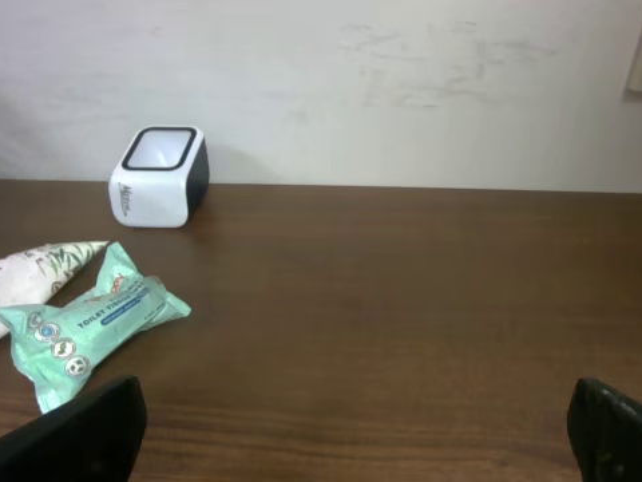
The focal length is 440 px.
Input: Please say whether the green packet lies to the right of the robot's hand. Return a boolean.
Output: False
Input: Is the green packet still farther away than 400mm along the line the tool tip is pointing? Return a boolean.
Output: False
